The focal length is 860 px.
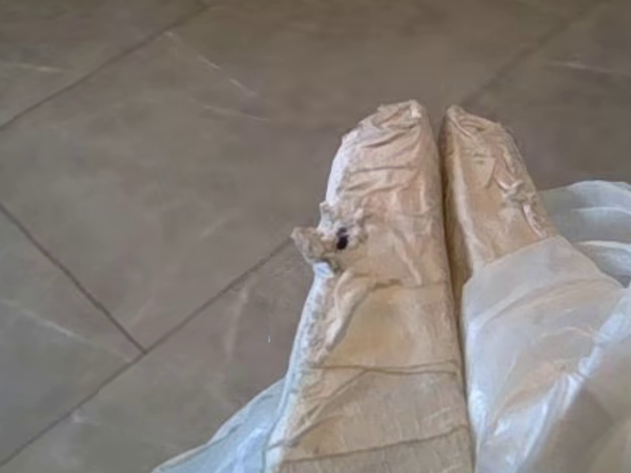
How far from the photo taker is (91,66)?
47.58 inches

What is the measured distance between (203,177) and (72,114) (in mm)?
224

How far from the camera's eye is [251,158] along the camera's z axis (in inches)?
41.94

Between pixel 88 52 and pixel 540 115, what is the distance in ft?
2.08

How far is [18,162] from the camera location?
3.592 feet

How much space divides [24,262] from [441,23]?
0.64 metres

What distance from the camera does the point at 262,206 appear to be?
39.94 inches

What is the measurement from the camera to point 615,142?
3.391 ft

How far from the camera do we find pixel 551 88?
1103mm

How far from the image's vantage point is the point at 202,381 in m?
0.87

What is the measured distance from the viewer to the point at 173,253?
0.98 metres

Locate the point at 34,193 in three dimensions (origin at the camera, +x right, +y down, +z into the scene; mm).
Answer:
(-340, -54, 1058)

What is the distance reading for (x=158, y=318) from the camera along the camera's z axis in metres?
0.93

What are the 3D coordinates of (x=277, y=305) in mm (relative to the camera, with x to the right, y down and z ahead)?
(-41, 71, 922)

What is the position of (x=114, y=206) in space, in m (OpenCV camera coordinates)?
(-0.238, -0.037, 1.034)
